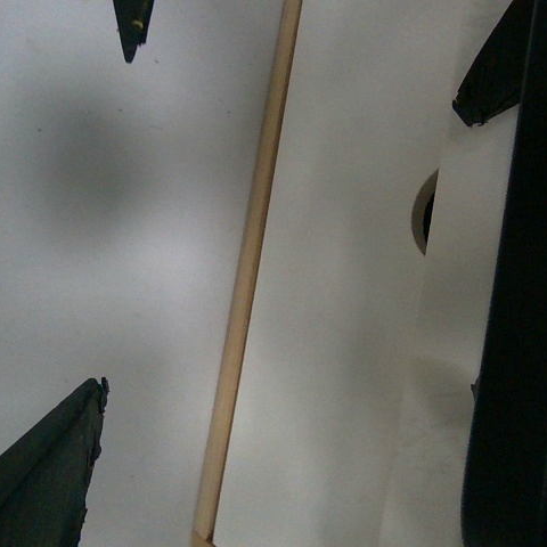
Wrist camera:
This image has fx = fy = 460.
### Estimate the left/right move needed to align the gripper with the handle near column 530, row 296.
1.4 inches to the right

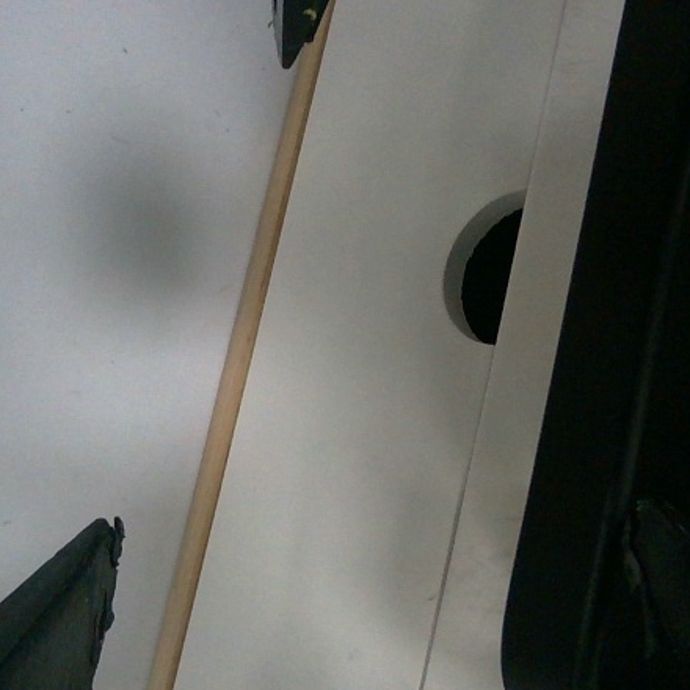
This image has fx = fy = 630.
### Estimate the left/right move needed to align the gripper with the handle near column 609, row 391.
1.5 inches to the right

